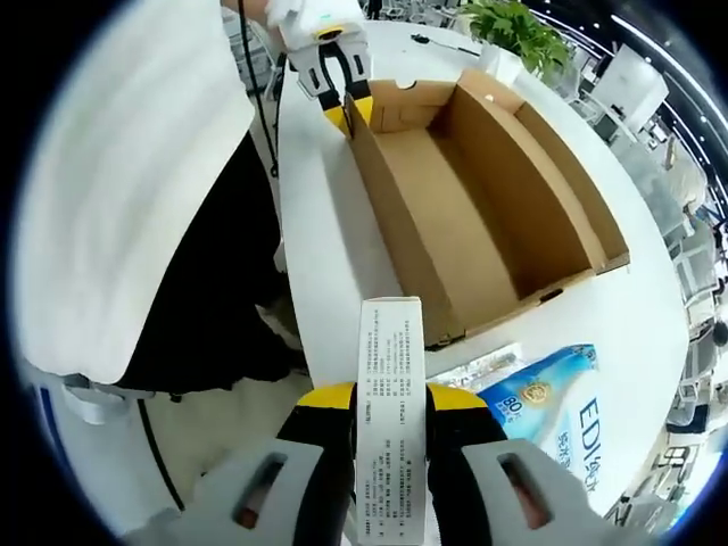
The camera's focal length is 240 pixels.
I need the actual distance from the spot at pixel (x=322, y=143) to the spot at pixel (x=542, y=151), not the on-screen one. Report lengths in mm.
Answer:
328 mm
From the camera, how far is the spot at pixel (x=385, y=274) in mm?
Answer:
227 mm
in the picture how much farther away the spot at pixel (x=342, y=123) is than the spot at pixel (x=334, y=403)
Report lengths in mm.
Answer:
139 mm
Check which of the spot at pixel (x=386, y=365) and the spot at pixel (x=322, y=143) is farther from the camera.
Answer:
the spot at pixel (x=322, y=143)
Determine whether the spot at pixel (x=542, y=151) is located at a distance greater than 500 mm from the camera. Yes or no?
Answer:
no
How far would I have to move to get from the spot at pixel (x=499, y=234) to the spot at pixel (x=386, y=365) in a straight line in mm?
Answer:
225 mm
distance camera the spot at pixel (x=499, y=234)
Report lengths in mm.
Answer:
254 mm
